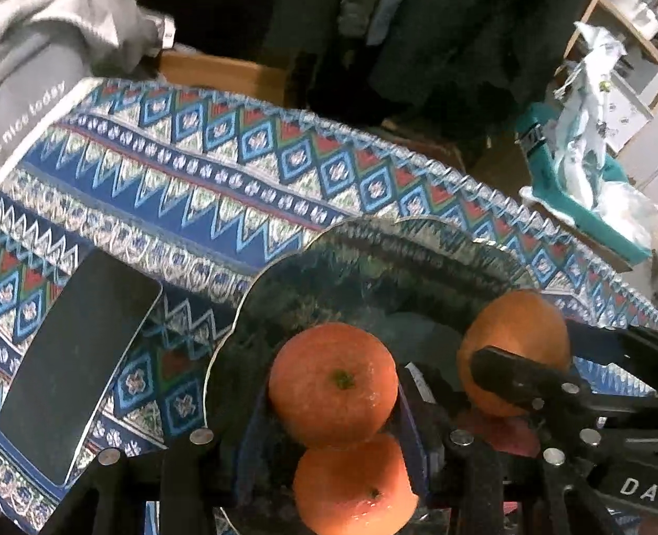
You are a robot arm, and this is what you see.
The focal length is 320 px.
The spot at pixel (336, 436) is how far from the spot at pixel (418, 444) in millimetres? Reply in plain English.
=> The actual distance between the spot at pixel (418, 444) and the spot at pixel (336, 436) is close to 26 millimetres.
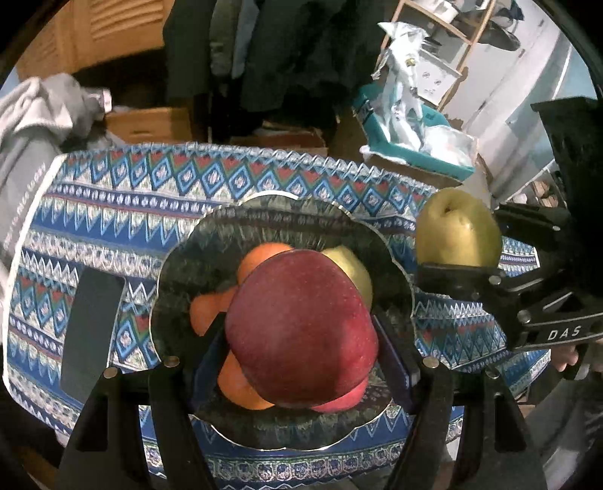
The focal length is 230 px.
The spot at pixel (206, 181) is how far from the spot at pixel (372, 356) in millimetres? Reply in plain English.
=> The actual distance between the spot at pixel (372, 356) and the spot at pixel (206, 181) is close to 260 millimetres.
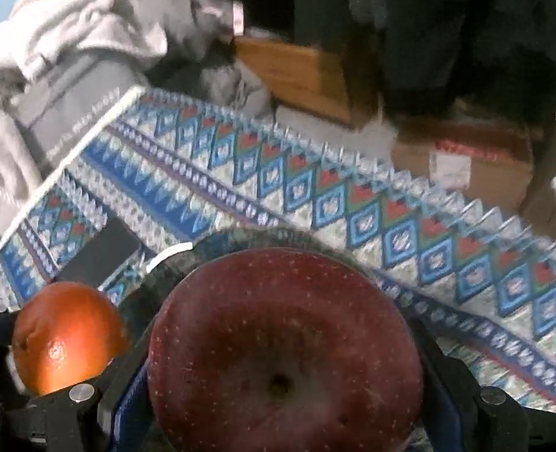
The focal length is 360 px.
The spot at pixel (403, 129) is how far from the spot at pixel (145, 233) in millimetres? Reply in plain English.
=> The actual distance between the spot at pixel (145, 233) and the spot at pixel (403, 129) is close to 544 millimetres.
